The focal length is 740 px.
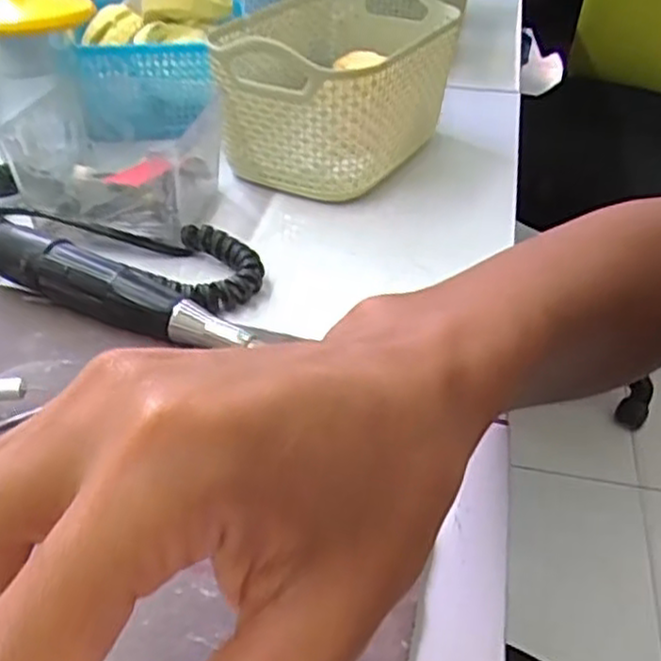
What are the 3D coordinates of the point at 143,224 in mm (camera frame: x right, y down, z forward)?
(-102, -58, 401)

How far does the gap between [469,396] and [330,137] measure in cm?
25.6

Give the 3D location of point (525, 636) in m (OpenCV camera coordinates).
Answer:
(0.269, 0.423, 1.024)

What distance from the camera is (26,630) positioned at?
0.368ft

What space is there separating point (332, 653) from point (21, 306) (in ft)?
0.872

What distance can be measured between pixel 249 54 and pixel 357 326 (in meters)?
0.245

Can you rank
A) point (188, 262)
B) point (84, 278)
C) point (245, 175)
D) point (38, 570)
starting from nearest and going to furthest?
1. point (38, 570)
2. point (84, 278)
3. point (188, 262)
4. point (245, 175)

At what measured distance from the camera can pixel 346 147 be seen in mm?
412

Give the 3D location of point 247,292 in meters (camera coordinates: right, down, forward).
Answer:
(-0.040, -0.018, 0.353)

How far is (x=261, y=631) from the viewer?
0.454 feet

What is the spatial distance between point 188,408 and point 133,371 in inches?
0.90

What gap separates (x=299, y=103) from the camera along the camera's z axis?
402 mm

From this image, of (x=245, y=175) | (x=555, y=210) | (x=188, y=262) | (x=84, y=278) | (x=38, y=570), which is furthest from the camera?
(x=555, y=210)

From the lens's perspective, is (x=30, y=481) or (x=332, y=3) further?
(x=332, y=3)

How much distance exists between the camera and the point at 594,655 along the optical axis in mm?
1029

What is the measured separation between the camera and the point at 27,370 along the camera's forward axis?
30.8cm

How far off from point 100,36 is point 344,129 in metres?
0.231

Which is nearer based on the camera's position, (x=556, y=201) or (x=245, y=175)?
(x=245, y=175)

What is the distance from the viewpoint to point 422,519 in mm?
160

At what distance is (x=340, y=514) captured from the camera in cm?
14.2

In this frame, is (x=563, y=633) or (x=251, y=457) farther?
(x=563, y=633)

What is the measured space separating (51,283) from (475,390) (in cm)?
22.3

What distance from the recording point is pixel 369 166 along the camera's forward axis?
430 mm
